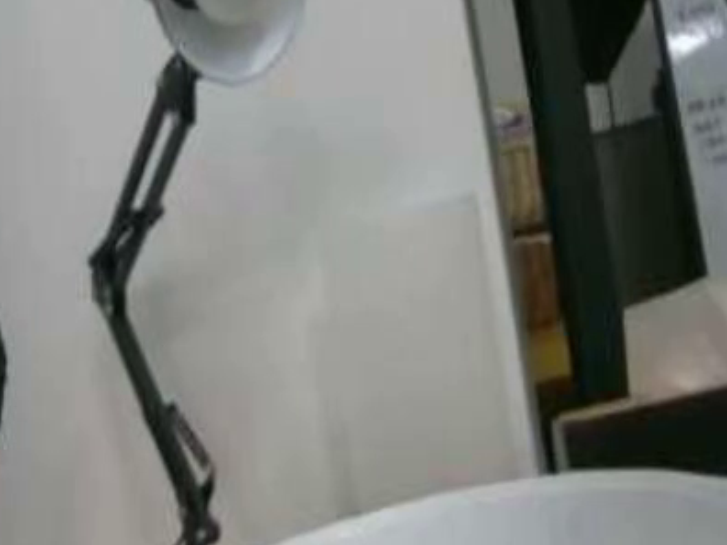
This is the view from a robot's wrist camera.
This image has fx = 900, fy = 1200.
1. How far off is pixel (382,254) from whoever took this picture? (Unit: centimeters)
90.2 cm
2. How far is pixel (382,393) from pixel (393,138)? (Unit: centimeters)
19.3 cm
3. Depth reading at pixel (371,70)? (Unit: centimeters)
89.4 cm
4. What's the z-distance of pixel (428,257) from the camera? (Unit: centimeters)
88.7 cm
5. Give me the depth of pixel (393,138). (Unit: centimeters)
89.3 cm
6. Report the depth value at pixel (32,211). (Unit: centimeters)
99.8 cm
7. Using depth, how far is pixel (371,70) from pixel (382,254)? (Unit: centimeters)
13.8 cm
